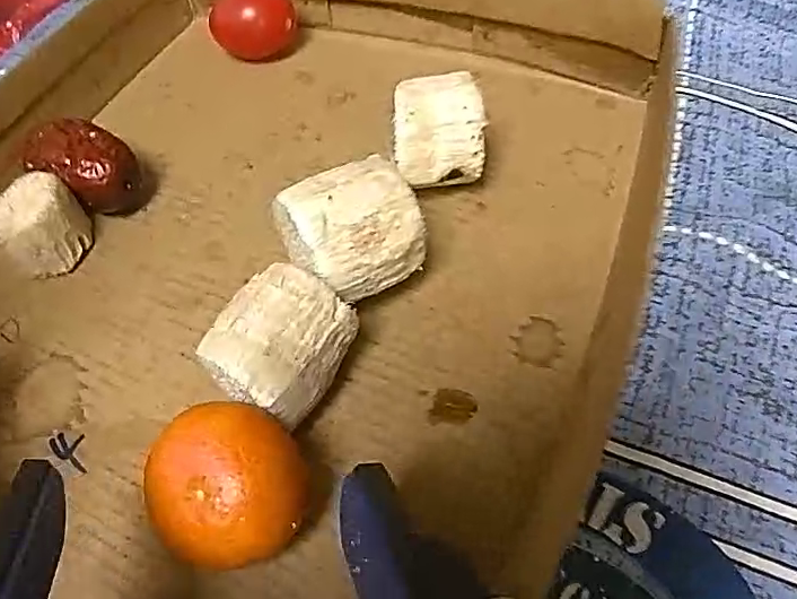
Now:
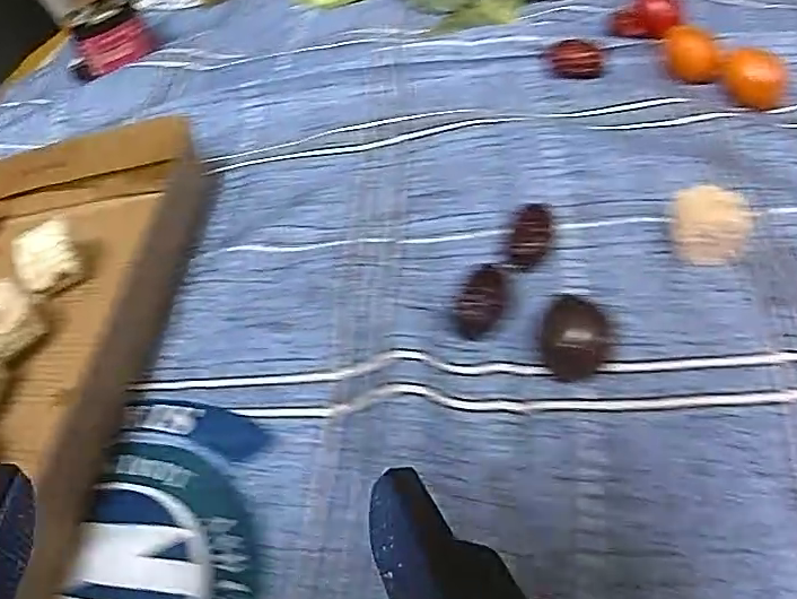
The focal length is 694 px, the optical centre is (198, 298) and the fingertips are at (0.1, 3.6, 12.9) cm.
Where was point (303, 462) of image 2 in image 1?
out of view
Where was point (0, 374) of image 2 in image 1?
[347, 332]
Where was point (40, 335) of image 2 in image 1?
[414, 272]
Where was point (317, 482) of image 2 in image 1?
out of view
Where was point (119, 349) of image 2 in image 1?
[604, 367]
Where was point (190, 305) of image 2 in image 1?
[653, 311]
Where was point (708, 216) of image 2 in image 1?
out of view
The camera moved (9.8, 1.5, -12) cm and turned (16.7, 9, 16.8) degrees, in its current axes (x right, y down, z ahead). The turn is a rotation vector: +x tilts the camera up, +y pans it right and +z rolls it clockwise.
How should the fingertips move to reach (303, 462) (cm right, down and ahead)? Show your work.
Match in image 1: out of view, so can't triangulate
Estimated depth ≈ 21.0 cm
Right of the camera ≈ 3.3 cm
Down from the camera ≈ 5.1 cm
From the fingertips = (right, down, depth) - fingertips = (3.3, 5.1, 21.0) - (0.1, 3.6, 12.9) = (3.2, 1.5, 8.1) cm
If I closed now, would that point be between the fingertips? no
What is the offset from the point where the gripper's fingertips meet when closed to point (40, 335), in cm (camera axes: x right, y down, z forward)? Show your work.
Match in image 1: (414, 272)
Lens distortion: small
Corrected for the turn = (414, 272) rotated by (-16.7, -9, -16.8) degrees = (316, 427)
Disparity in x = 316 - 40 = 276 px
Pixels from centre = 316 - 198 = 118 px
Depth = (focal length × move right - pixels from centre × move ahead) / disparity = (694 × 9.8 - 118 × (-12)) / 276 = (6801.2 - (-1416)) / 276 = 8217.2 / 276 = 29.8 cm
Right of the camera = (x - centre x) × depth / focal length = (40 - 198) × 29.8 / 694 = -6.8 cm
Down from the camera = (y - centre y) × depth / focal length = (335 - 298) × 29.8 / 694 = 1.6 cm
From the fingertips = (right, down, depth) - fingertips = (-6.8, 1.6, 29.8) - (0.1, 3.6, 12.9) = (-6.9, -2.0, 16.9) cm
If I closed now, would that point be between the fingertips? no
